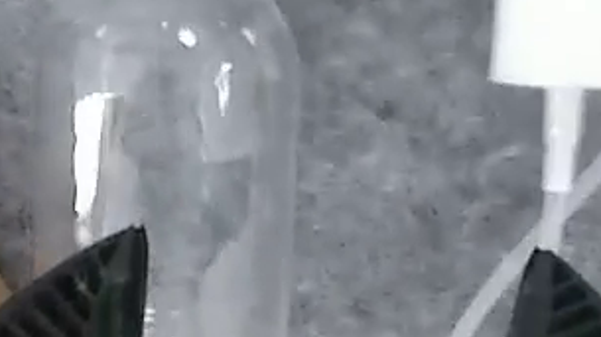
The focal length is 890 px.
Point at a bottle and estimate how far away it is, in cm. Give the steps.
Location: (168, 87)
Endpoints: (36, 221), (291, 230)
Size in pixels = sqrt((291 - 36)^2 + (230 - 221)^2) = 255 px
Physical size: about 4.9 cm
Distance = focal length * physical size / size in pixels = 890 * 4.9 / 255 = 17.1 cm
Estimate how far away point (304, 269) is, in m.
0.164
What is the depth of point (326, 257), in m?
0.163
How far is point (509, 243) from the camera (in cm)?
15.8
